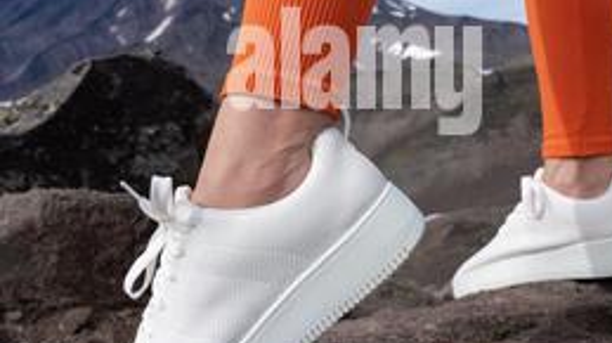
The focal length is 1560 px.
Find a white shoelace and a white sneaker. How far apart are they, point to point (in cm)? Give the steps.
White shoelace: at (159, 242), depth ≈ 93.8 cm
White sneaker: at (239, 308), depth ≈ 89.7 cm
Difference across the image ≈ 6.2 cm
Depth difference = 93.8 - 89.7 = 4.1 cm
Straight-line distance = √(difference across the image² + depth difference²) = √(6.2² + 4.1²) = 7.4 cm
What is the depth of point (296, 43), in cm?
89.0
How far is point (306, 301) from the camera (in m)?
0.907
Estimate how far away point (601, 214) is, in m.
1.214
